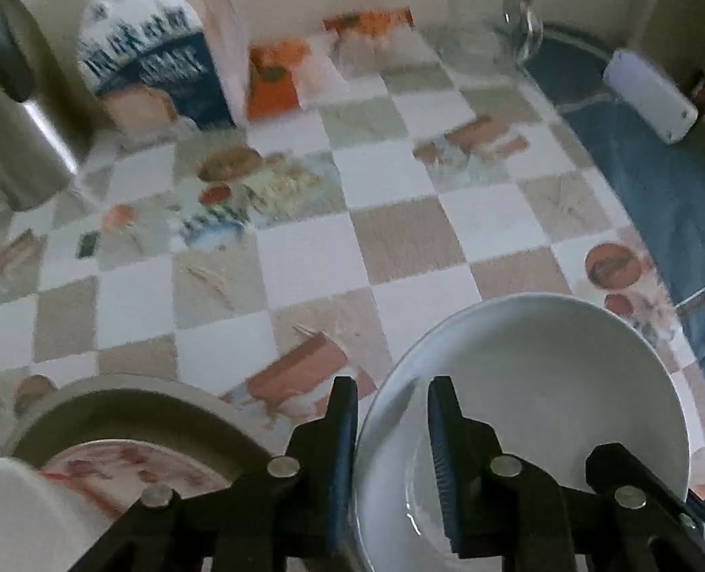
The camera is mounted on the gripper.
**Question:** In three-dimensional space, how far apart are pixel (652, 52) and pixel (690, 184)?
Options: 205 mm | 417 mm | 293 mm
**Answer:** 293 mm

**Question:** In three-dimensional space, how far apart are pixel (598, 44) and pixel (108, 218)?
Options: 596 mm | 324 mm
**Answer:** 596 mm

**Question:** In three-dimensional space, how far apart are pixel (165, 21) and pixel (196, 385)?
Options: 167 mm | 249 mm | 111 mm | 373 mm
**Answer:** 249 mm

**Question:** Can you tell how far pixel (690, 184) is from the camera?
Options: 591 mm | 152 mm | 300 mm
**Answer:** 300 mm

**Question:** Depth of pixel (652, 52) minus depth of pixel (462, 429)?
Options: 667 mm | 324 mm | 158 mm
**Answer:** 324 mm

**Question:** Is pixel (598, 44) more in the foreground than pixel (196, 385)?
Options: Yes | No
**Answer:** No

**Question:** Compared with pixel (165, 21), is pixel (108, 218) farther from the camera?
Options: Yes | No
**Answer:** Yes

